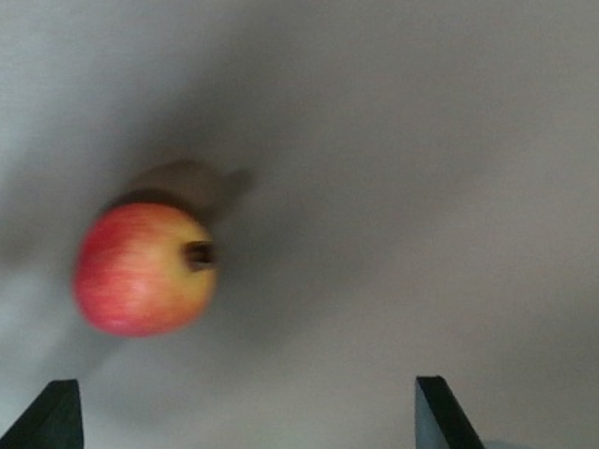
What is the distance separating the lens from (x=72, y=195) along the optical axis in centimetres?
32.6

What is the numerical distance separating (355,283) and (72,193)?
0.184 meters

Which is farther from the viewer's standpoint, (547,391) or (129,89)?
(547,391)

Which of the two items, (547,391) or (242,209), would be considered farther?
(547,391)

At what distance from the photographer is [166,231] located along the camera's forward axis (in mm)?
296

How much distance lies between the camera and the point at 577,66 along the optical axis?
0.915 feet

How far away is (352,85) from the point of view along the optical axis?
284 mm

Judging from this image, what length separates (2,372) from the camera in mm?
429

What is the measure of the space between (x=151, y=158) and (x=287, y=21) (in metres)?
0.109

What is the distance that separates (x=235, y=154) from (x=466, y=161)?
0.128 metres

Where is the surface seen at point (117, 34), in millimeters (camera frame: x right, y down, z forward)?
(-87, -92, 264)

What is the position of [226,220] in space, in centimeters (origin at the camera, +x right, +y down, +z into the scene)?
(-4.4, -0.3, 33.9)

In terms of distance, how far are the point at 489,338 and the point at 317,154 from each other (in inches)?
7.93

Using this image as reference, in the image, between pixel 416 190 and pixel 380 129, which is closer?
pixel 380 129

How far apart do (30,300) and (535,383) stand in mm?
375

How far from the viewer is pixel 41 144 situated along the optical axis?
0.304 m

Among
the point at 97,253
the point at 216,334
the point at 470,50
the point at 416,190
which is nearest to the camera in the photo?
the point at 470,50

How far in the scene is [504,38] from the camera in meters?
0.269

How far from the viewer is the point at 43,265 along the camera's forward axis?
362 millimetres

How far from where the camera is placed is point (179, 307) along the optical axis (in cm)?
30.2

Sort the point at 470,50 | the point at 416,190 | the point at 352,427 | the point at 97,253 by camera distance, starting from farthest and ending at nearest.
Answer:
the point at 352,427 → the point at 416,190 → the point at 97,253 → the point at 470,50

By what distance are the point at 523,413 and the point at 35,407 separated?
43.0cm

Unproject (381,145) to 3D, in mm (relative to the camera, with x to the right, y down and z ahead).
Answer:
(45, -43, 308)
